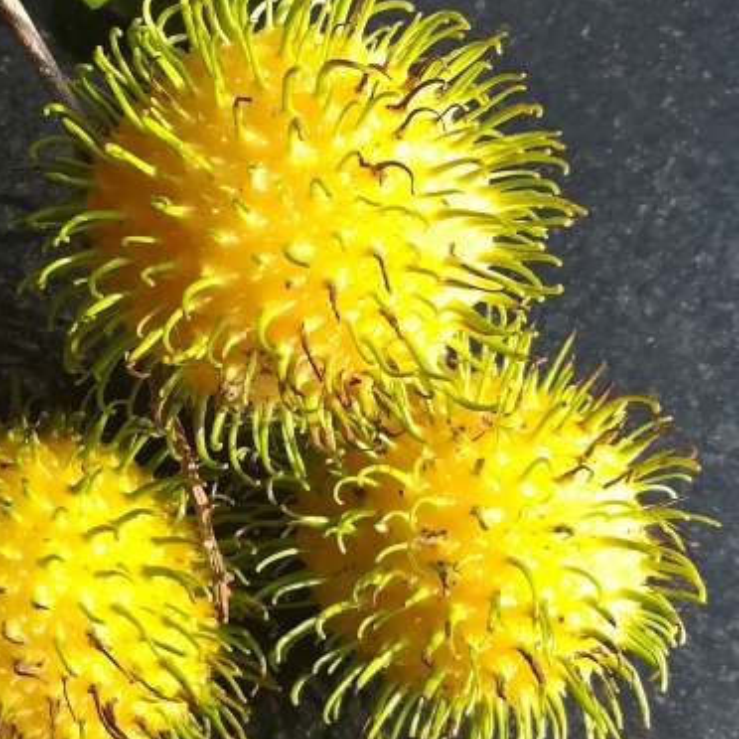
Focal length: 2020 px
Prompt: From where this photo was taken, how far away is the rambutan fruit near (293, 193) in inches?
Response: 8.3 in

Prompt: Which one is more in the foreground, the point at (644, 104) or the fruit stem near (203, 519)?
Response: the fruit stem near (203, 519)

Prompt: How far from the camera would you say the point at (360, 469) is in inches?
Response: 9.4 in

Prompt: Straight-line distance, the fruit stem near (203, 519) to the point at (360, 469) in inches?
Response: 0.8 in

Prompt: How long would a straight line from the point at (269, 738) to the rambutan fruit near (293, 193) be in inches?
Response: 3.9 in

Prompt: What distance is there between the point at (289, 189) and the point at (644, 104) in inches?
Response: 3.9 in

